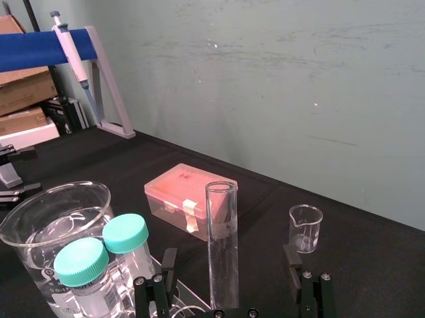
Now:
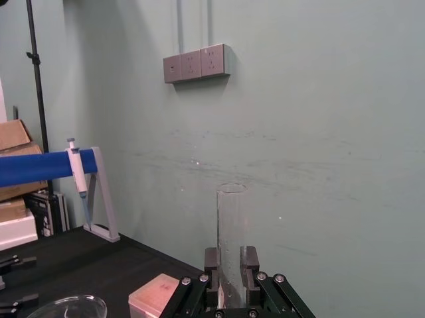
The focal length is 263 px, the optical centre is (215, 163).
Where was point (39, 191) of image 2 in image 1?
[54, 98]
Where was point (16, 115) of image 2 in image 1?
[8, 11]
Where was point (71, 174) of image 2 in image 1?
[66, 60]
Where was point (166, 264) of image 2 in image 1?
[185, 156]
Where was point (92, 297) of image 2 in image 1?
[91, 183]
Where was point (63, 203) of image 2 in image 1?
[80, 108]
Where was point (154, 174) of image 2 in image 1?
[167, 66]
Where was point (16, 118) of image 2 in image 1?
[8, 14]
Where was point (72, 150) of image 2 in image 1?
[59, 27]
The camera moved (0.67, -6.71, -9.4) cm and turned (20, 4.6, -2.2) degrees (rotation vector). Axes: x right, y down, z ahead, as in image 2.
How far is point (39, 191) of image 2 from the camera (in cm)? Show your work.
Match in image 1: (54, 98)
Lens distortion: small
With the camera's turn undone = (54, 98) rotated by (-20, -4.6, 2.2) degrees = (30, 184)
Parallax in x = 30 - 39 = -9 px, too small to triangulate
Depth ≈ 167.3 cm
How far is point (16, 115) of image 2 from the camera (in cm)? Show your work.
Match in image 1: (8, 11)
Lens distortion: small
With the camera's turn undone = (8, 11) rotated by (-20, -4.6, 2.2) degrees = (6, 104)
Parallax in y = 104 - 115 = -11 px
Pixels from centre = 104 - 163 = -59 px
Depth = (focal length · move down - pixels from centre · move ahead) / parallax = (263 · (-6.71) - (-59) · (-9.4)) / (-11) = (-1764.73 - 554.6) / (-11) = -2319.33 / (-11) = 210.8 cm
